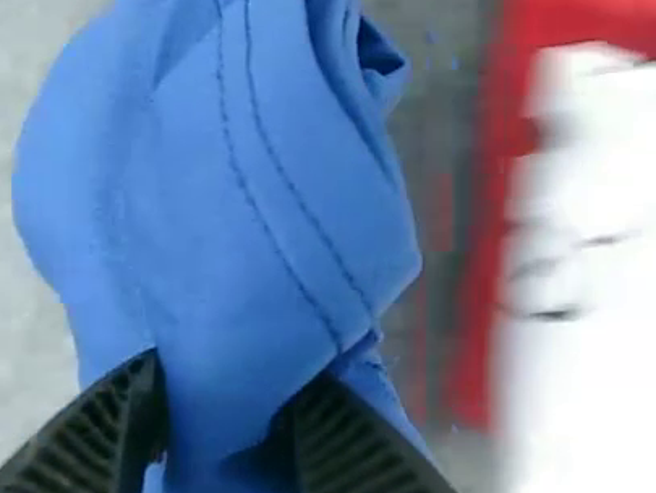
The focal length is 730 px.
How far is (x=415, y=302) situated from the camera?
0.822 feet

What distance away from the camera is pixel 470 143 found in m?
0.24

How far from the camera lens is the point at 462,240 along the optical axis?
246mm

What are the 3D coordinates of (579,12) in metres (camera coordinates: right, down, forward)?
(0.068, -0.064, 0.212)

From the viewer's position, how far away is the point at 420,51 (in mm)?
238

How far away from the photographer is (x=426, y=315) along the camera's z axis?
25.1cm

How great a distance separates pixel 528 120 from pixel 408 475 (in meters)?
0.14

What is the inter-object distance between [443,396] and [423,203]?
67 millimetres

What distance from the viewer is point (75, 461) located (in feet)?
0.32

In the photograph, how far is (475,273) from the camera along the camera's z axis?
0.802 ft

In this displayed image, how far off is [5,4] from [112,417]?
0.19 m

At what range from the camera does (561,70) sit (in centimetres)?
21.1

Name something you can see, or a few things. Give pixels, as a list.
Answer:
- plain blue shirt (222,180)
- red shirt (635,2)

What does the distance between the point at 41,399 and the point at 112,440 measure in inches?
7.36

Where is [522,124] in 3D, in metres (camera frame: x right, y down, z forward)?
(0.056, -0.035, 0.222)
